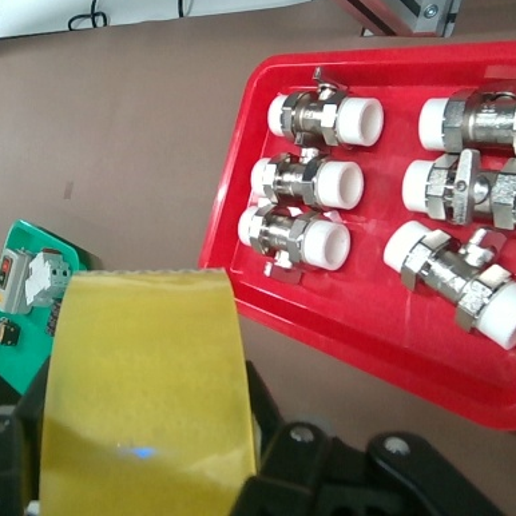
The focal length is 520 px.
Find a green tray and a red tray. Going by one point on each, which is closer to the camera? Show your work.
Green tray: at (16, 362), depth ≈ 83.8 cm
Red tray: at (354, 314), depth ≈ 43.9 cm
Depths: 43.9 < 83.8
Closer: red tray
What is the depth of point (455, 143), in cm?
36.9
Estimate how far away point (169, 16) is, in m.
0.747
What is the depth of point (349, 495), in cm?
10.2
